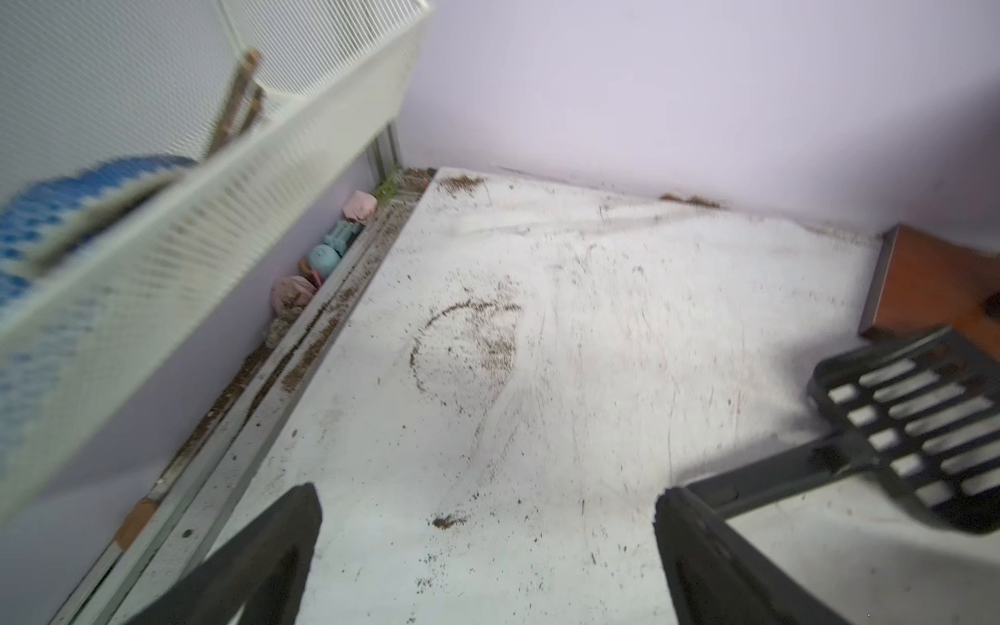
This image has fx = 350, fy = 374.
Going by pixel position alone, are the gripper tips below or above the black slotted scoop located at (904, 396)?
below
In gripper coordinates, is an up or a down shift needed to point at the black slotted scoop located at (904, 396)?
down
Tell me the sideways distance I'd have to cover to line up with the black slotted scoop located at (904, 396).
right by 0.283m
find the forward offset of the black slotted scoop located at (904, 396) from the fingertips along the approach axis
0.127m
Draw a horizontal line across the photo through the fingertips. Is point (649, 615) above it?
no
